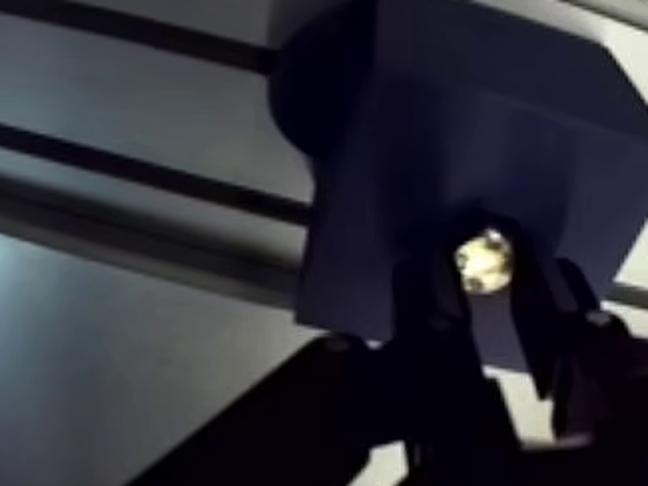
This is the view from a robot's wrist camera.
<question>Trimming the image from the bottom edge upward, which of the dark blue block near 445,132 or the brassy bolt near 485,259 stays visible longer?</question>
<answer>The dark blue block.</answer>
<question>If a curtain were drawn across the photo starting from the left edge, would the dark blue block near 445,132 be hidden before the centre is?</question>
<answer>No.</answer>
